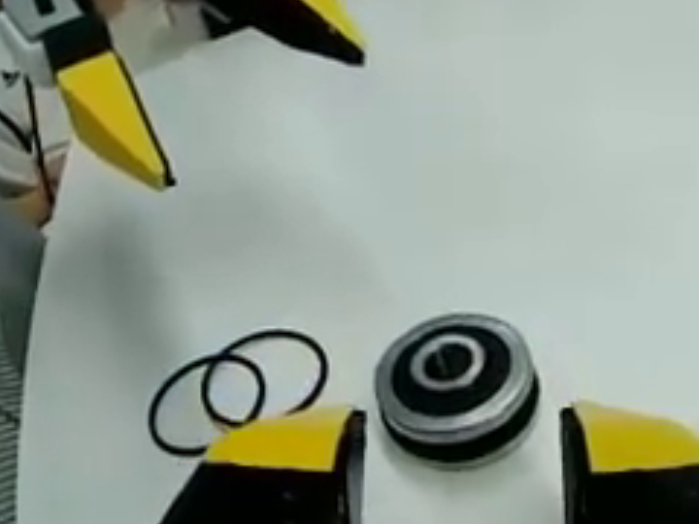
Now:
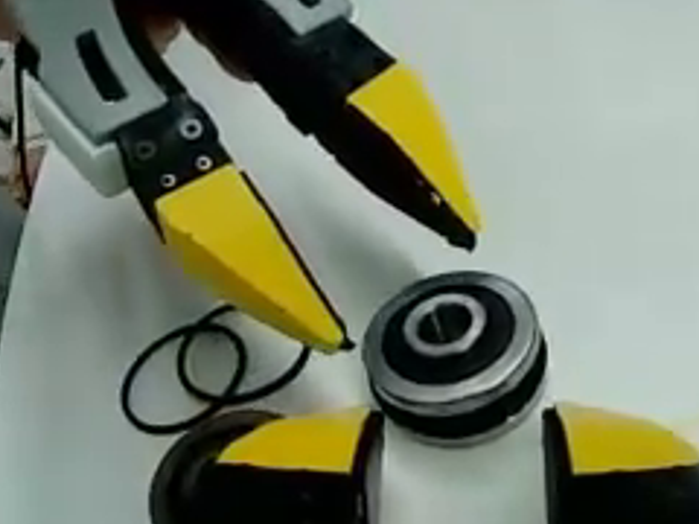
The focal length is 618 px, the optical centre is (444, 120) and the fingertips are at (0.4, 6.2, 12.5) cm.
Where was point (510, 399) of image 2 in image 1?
[506, 429]
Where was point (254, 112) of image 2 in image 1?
[263, 131]
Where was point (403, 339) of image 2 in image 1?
[410, 374]
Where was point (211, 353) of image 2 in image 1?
[233, 382]
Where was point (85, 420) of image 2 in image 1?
[112, 443]
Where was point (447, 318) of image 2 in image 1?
[450, 356]
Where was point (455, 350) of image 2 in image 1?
[457, 386]
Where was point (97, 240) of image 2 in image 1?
[120, 264]
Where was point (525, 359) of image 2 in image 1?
[520, 393]
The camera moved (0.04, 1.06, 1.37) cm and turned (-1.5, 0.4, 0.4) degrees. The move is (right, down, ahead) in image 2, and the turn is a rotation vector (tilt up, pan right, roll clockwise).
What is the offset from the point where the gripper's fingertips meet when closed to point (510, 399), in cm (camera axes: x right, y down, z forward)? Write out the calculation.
Match in image 1: (506, 429)
Lens distortion: too large to triangulate
Estimated depth ~ 12.8 cm
Right of the camera ~ 1.5 cm
Down from the camera ~ 6.3 cm
Offset = (right, down, depth) - fingertips = (1.5, 6.3, 12.8) - (0.4, 6.2, 12.5) = (1.1, 0.1, 0.3) cm
Between the fingers? yes
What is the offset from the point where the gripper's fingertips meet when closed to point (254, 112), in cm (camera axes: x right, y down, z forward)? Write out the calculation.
Match in image 1: (263, 131)
Lens distortion: too large to triangulate
Estimated depth ~ 34.1 cm
Right of the camera ~ -10.8 cm
Down from the camera ~ -0.5 cm
Offset = (right, down, depth) - fingertips = (-10.8, -0.5, 34.1) - (0.4, 6.2, 12.5) = (-11.2, -6.7, 21.6) cm
Between the fingers? no
